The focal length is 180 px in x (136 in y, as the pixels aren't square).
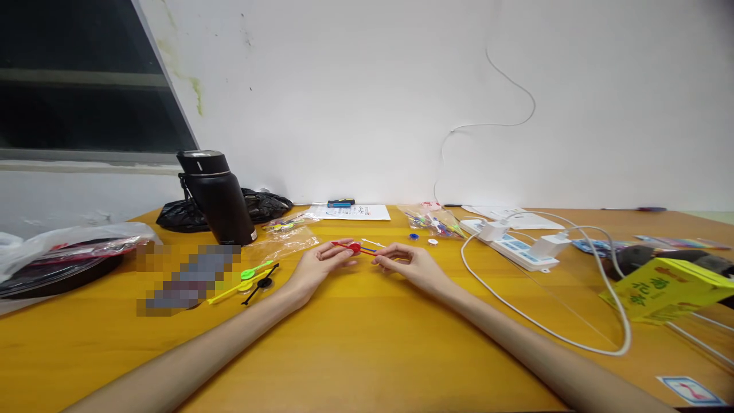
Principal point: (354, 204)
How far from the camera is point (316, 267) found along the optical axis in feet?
0.965

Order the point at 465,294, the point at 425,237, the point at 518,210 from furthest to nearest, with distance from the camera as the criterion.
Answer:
the point at 518,210, the point at 425,237, the point at 465,294

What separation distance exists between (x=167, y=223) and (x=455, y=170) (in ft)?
2.902

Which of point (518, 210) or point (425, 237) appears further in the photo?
point (518, 210)

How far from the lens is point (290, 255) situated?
38.5 centimetres

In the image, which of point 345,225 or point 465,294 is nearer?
point 465,294

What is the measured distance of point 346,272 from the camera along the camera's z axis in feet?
1.176

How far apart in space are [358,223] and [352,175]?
232mm

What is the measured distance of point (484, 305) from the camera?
24.2 cm

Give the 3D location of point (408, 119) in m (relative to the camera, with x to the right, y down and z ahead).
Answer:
(0.161, -0.338, 0.542)

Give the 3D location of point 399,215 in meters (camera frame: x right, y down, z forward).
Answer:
(0.146, 0.046, 0.587)

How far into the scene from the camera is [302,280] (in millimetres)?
270

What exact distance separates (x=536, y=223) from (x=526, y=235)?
161 millimetres

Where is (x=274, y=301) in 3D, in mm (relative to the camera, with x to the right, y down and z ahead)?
(-106, 172, 240)

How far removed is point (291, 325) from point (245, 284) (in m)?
0.119

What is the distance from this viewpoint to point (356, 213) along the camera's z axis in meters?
0.612

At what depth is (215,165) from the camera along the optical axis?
33.6 cm

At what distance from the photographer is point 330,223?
0.558 m

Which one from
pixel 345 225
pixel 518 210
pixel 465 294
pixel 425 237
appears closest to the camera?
pixel 465 294

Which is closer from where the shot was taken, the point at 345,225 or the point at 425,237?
the point at 425,237

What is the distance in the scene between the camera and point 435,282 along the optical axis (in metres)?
0.273

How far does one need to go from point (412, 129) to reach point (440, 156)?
5.94 inches

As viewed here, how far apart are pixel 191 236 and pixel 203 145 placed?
374 mm
